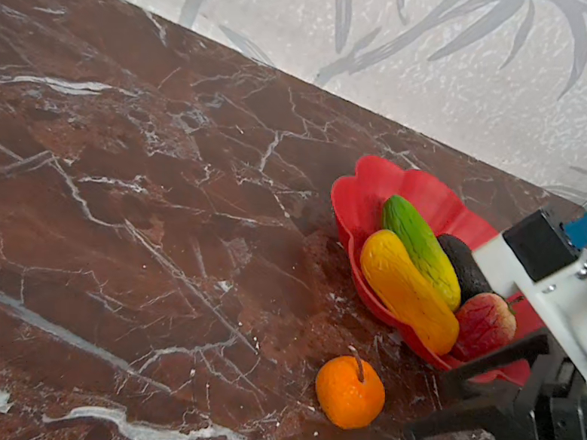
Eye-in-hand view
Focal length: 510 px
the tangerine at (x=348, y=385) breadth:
5 centimetres
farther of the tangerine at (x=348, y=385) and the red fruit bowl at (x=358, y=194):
the red fruit bowl
